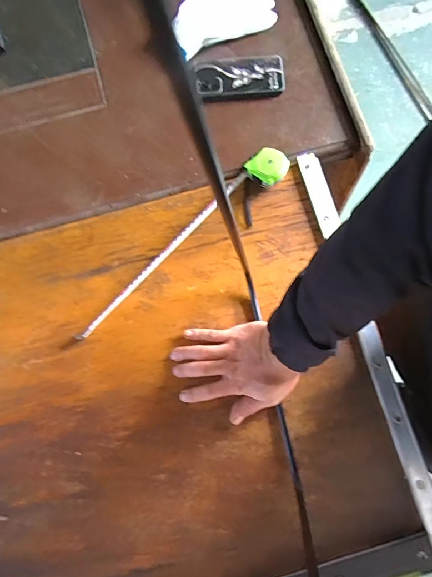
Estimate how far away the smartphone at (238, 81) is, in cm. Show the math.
Edge pixels: (195, 82), (284, 74)
Physical size across the view ≈ 15.9 cm
Size in the image = √((284 − 195)² + (82 − 74)²) = 89 px
Focal length ≈ 360 px
Depth = focal length × physical size ÷ size in the image = 360 × 15.9 ÷ 89 = 64.3 cm
